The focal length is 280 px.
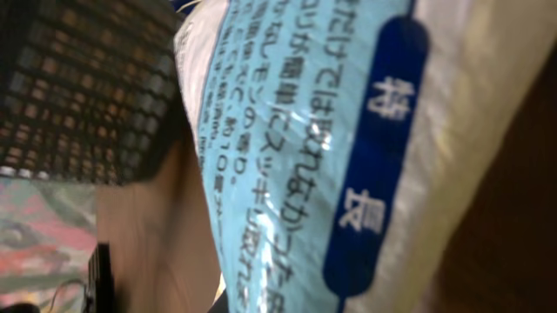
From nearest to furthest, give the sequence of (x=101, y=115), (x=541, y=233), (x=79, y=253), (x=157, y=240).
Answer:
(x=541, y=233) < (x=101, y=115) < (x=157, y=240) < (x=79, y=253)

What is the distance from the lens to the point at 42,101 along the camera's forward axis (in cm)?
39.0

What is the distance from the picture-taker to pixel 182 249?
1.336ft

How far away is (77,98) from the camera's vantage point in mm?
411

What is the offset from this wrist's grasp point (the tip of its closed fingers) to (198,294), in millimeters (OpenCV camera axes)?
(-96, 138, 254)

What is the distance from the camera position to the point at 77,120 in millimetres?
427

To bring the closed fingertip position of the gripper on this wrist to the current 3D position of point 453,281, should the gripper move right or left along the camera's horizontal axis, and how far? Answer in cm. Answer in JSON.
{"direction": "right", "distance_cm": 10.8}

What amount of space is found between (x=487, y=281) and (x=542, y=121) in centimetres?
9.7

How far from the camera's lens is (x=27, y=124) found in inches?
15.50

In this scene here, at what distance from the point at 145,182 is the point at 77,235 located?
25.55 inches

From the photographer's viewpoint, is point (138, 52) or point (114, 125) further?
point (114, 125)

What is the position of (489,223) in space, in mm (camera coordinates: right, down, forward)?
(127, 40, 166)

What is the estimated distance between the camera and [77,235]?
97.2 cm

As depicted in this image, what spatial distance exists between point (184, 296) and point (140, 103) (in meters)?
0.31

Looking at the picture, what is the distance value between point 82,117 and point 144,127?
9.1cm

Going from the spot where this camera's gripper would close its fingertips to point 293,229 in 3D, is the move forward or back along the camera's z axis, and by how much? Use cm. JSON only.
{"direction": "back", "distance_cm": 3.7}

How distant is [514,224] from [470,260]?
1.24 inches

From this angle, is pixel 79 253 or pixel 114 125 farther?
pixel 79 253

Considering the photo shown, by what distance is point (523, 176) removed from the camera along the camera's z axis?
0.16m

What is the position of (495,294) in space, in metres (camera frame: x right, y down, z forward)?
(0.122, 0.077, 0.155)

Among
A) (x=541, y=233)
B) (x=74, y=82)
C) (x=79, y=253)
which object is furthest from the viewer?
(x=79, y=253)

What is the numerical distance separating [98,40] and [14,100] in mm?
135

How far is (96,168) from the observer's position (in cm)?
47.9

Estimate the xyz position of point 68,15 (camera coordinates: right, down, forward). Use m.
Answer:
(-0.267, -0.181, 0.360)

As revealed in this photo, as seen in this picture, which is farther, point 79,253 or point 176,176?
point 79,253

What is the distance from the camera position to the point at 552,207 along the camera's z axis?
0.15m

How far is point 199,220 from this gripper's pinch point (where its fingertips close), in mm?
325
